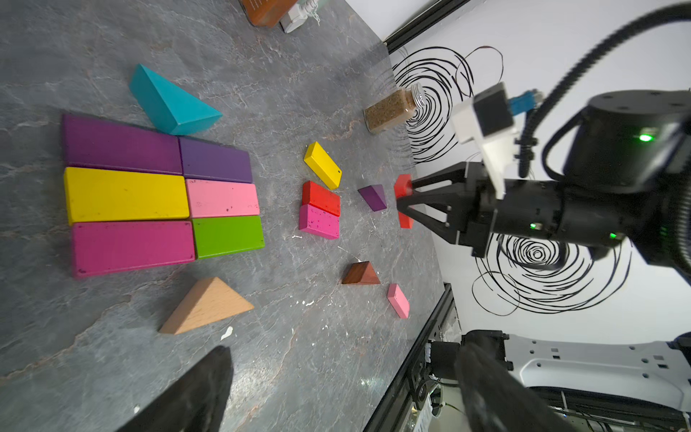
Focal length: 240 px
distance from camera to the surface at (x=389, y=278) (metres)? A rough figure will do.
It's 0.45m away.

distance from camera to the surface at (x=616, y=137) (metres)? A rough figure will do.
It's 0.18m away.

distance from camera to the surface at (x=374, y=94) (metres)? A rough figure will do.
It's 0.58m away.

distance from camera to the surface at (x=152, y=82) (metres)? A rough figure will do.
It's 0.17m away.

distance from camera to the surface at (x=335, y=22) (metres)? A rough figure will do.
It's 0.48m away.

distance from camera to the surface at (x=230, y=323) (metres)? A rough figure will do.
It's 0.20m away.

